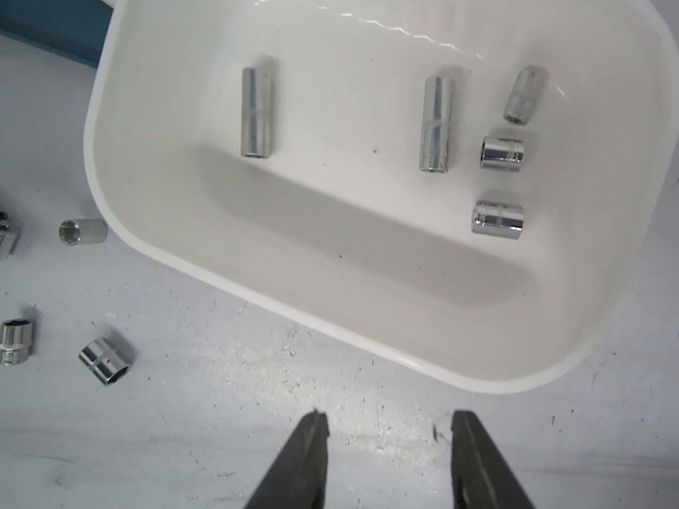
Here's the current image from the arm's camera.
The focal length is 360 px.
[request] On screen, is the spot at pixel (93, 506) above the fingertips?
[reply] no
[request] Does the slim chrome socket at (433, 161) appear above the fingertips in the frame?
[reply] yes
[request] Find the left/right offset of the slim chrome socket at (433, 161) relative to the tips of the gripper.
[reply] 2.2 centimeters right
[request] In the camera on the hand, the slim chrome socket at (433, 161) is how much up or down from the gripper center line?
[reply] 2.7 centimeters up
